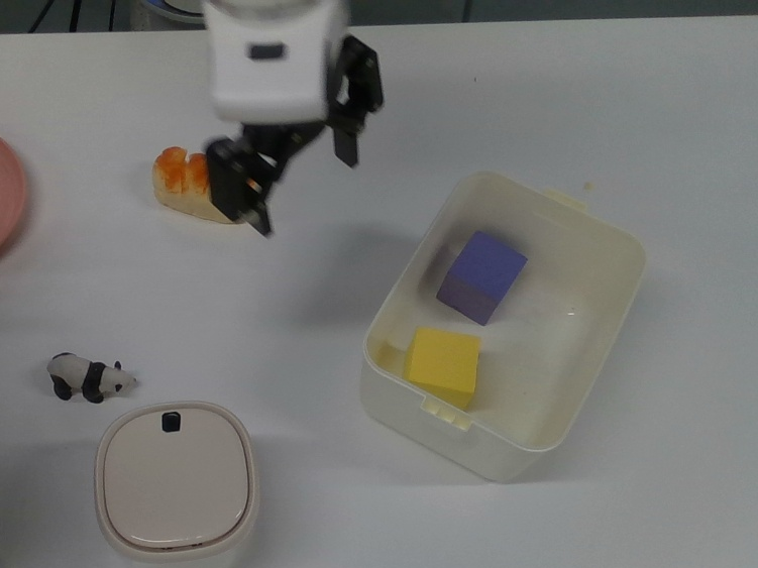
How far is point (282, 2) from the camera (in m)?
0.495
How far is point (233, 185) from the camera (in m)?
0.616
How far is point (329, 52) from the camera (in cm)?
51.9
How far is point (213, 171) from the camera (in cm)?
62.0
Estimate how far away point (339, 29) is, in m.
0.525
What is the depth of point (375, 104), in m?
0.670
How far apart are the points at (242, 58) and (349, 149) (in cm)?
20.9
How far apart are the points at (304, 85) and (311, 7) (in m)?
0.046
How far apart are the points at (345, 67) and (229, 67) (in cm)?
15.1
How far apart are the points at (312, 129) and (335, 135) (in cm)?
6.6
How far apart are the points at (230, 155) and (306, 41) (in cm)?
11.6
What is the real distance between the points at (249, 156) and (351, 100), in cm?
9.6
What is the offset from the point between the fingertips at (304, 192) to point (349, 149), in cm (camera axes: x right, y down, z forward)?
3.5, -3.1, -0.9
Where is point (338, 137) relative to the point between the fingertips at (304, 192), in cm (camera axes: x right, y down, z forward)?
2.6, -4.1, -0.8
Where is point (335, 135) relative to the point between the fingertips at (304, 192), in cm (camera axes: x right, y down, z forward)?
2.4, -4.3, -0.7
